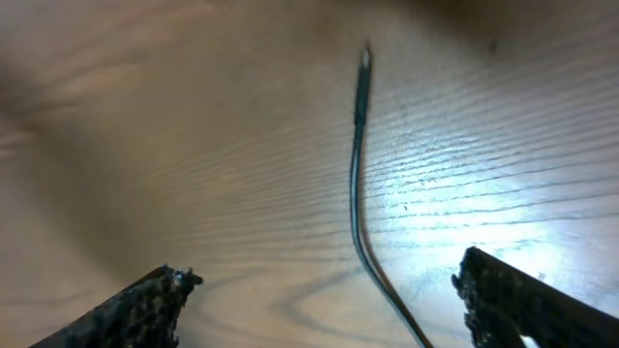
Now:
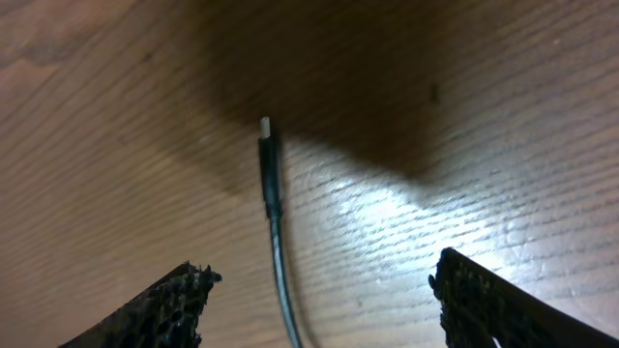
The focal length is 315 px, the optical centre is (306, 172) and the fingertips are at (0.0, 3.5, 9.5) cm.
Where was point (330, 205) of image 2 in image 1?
[398, 126]
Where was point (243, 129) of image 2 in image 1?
[347, 59]
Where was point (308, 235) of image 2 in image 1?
[377, 148]
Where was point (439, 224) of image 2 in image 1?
[479, 149]
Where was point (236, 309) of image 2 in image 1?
[310, 203]
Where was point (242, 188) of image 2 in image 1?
[336, 108]
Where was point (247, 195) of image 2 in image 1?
[338, 112]
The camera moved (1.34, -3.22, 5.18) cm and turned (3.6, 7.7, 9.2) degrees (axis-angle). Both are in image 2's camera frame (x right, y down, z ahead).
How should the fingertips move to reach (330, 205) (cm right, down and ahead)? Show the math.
In image 1: (398, 126)
Lens distortion: small
With the camera's turn undone = (398, 126) rotated by (-3.6, -7.7, -9.2) degrees = (347, 137)
Parallax in y = 137 - 205 = -68 px
Pixels from centre = 137 - 172 = -35 px
Depth = (focal length × move down - pixels from centre × move ahead) / parallax = (315 × (-3.22) - (-35) × 5.18) / (-68) = (-1014.3 - (-181.3)) / (-68) = -833 / (-68) = 12.2 cm
Right of the camera = (x - centre x) × depth / focal length = (330 - 306) × 12.2 / 315 = 0.9 cm
Down from the camera = (y - centre y) × depth / focal length = (205 - 172) × 12.2 / 315 = 1.3 cm
Offset = (right, down, depth) - fingertips = (0.9, 1.3, 12.2) - (0.0, 3.5, 9.5) = (0.9, -2.2, 2.7) cm
Between the fingers? no
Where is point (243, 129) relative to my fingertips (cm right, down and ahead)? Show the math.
In image 1: (347, 59)
Lens distortion: small
With the camera's turn undone = (347, 59) rotated by (-3.6, -7.7, -9.2) degrees = (288, 80)
Parallax in y = 80 - 129 = -49 px
Pixels from centre = 80 - 172 = -92 px
Depth = (focal length × move down - pixels from centre × move ahead) / parallax = (315 × (-3.22) - (-92) × 5.18) / (-49) = (-1014.3 - (-476.56)) / (-49) = -537.74 / (-49) = 11.0 cm
Right of the camera = (x - centre x) × depth / focal length = (243 - 306) × 11.0 / 315 = -2.2 cm
Down from the camera = (y - centre y) × depth / focal length = (129 - 172) × 11.0 / 315 = -1.5 cm
Offset = (right, down, depth) - fingertips = (-2.2, -1.5, 11.0) - (0.0, 3.5, 9.5) = (-2.2, -5.0, 1.5) cm
Between the fingers? no
